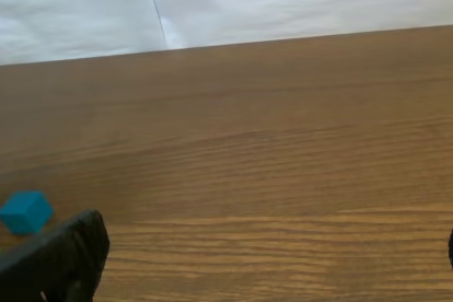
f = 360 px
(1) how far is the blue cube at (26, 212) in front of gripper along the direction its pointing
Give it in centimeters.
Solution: 15.9 cm.
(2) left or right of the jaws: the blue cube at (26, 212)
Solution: Left.
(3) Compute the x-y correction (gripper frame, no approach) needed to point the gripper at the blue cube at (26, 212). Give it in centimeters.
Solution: Left 22.3 cm, down 14.7 cm.
